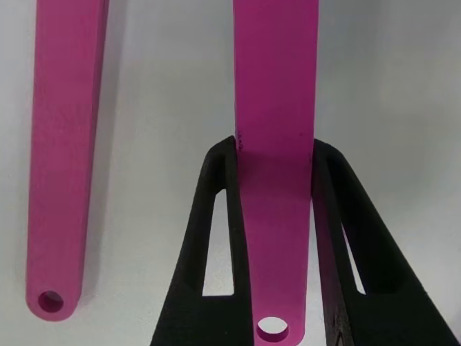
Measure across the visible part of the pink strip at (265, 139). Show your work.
True size ≈ 2.0 cm
Opposite edges: (237, 139), (313, 139)
Size in pixels = 313 − 237 = 76 px
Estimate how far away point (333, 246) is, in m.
0.09
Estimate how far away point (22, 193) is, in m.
0.15
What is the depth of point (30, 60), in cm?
13.7
